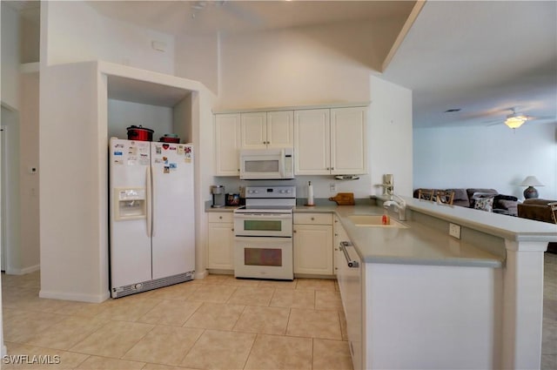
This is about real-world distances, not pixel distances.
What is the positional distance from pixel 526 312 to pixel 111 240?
3294mm

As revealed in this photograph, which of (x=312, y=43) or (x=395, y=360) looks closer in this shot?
(x=395, y=360)

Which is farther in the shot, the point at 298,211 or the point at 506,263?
the point at 298,211

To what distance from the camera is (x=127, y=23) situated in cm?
346

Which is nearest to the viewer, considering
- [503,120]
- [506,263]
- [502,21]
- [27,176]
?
[506,263]

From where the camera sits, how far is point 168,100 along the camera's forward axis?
339cm

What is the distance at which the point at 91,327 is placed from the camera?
210 centimetres

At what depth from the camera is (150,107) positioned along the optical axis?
11.8ft

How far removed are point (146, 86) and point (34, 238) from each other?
2719 mm

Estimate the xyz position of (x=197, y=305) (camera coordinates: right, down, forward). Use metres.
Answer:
(-0.83, 1.23, 2.47)

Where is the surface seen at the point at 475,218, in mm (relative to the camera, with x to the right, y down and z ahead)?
(1152, 198, 1412)

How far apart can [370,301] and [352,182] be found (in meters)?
2.49

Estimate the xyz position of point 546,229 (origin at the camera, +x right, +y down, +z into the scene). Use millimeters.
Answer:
(1228, 203, 1105)

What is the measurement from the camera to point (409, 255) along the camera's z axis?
3.97ft

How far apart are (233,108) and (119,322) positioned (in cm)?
293

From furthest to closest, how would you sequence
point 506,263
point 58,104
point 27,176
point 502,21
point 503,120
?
point 503,120
point 27,176
point 58,104
point 502,21
point 506,263

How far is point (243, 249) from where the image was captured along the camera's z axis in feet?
10.1

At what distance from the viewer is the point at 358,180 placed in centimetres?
353

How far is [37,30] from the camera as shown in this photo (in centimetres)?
346

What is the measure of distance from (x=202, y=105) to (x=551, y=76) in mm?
4785

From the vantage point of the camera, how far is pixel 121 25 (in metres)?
3.42

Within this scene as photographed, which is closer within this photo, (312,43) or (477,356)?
(477,356)

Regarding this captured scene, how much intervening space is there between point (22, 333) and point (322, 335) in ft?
8.17
